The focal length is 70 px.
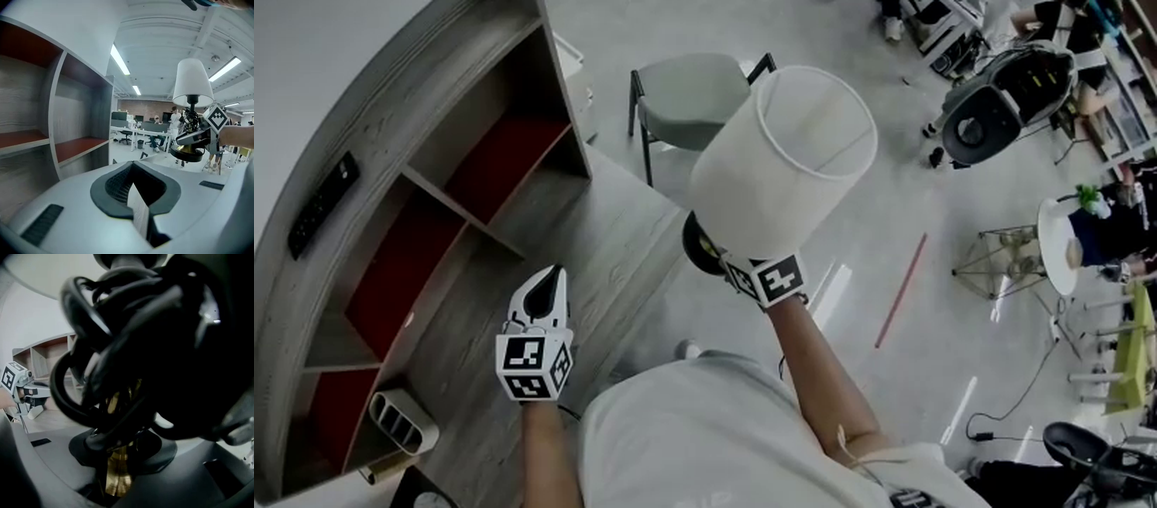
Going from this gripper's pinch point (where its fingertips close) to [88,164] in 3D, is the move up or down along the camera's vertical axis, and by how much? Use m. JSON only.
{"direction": "down", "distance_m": 0.184}

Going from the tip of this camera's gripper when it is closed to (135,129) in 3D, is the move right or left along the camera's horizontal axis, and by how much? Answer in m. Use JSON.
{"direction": "right", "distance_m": 0.261}

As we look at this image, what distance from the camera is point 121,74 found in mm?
2638

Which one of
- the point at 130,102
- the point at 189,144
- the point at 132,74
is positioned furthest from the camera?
the point at 130,102

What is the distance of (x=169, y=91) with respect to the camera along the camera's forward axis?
357.0cm

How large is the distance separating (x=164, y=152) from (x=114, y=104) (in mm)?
3789

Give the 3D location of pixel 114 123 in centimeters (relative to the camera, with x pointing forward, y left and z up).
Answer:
(258.4, 44.1, 11.2)

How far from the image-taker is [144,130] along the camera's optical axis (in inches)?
89.10

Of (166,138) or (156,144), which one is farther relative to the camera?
(156,144)

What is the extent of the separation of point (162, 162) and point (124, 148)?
1339 mm

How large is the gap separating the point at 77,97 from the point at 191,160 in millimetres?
528

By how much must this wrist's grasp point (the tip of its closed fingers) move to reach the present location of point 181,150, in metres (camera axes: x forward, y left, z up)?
(0.123, -0.188, -0.038)

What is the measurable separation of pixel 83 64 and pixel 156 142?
10.657 ft

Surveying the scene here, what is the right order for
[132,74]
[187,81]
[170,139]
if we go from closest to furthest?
[187,81], [170,139], [132,74]

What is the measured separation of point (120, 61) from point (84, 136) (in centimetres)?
197.1

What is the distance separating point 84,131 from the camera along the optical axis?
37.1 cm

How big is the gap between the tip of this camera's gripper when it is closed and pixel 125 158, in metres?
2.058

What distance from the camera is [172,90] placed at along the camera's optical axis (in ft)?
11.207

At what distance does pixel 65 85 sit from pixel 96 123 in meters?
0.228

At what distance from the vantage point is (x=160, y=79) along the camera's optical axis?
8.759 ft

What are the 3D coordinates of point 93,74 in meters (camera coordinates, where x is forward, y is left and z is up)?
(0.227, 0.123, 0.191)

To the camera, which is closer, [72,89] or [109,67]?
[72,89]

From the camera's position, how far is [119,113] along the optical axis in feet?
8.457

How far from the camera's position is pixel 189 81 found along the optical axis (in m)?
0.181

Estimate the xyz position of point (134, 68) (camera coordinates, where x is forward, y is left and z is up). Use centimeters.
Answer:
(221.5, -25.3, 206.7)

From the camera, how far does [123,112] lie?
255.2 centimetres

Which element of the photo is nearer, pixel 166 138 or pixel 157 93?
pixel 166 138
